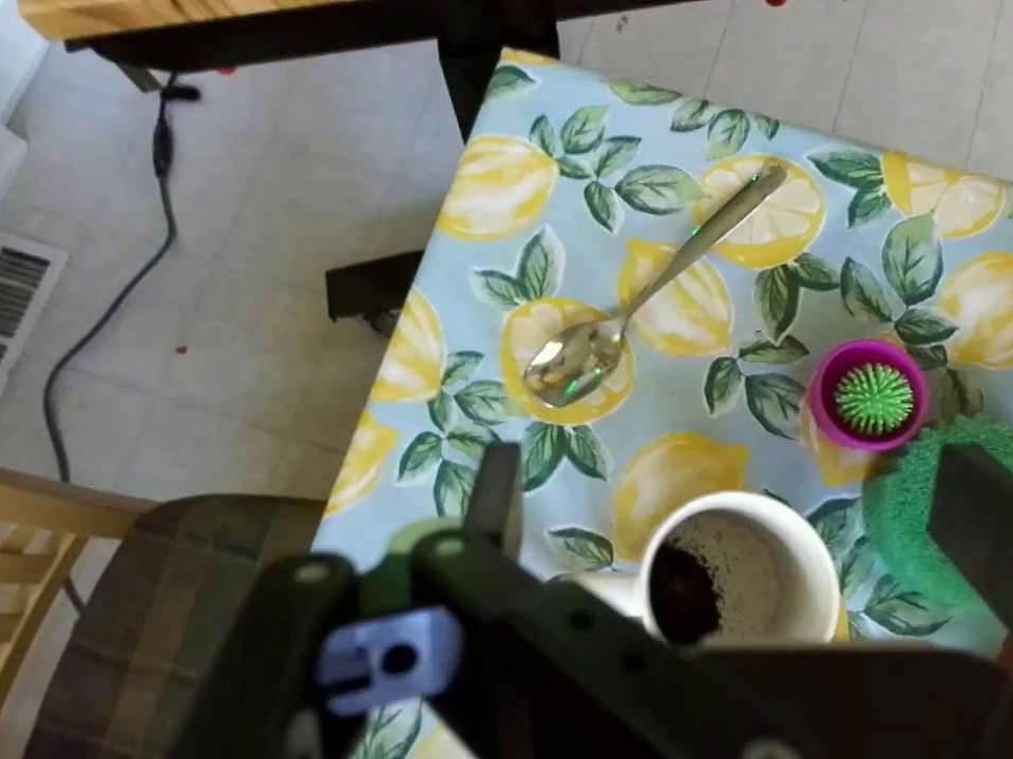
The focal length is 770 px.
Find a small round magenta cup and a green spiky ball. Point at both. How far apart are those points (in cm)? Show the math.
Small round magenta cup: at (853, 354), depth: about 41.5 cm
Green spiky ball: at (872, 396), depth: about 40.9 cm
Offset across the image: about 2.4 cm
Depth offset = 41.5 - 40.9 = 0.6 cm
Straight-line distance = sqrt(offset across the image^2 + depth offset^2) = sqrt(2.4^2 + 0.6^2) = 2.5 cm
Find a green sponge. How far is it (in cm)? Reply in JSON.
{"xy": [895, 499], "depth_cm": 39.0}
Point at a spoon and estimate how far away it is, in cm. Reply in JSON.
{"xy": [576, 359], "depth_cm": 42.0}
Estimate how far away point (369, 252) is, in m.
1.24
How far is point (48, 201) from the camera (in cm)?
129.3
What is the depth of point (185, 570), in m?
0.70
